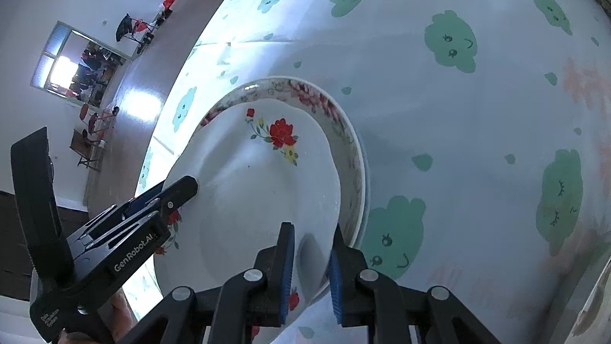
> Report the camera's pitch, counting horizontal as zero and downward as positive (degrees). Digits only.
60
